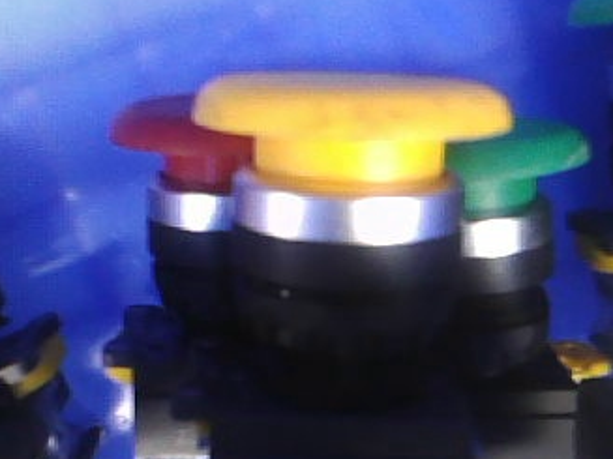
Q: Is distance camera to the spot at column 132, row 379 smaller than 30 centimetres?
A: Yes
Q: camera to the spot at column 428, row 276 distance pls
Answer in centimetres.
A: 10.9 centimetres or so.
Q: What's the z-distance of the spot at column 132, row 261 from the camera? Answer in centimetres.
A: Estimated at 16.3 centimetres.
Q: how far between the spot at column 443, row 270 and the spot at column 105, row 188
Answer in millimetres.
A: approx 73 millimetres
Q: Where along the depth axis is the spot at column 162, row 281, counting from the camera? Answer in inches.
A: That's 5.4 inches.
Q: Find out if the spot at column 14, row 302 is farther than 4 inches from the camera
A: Yes
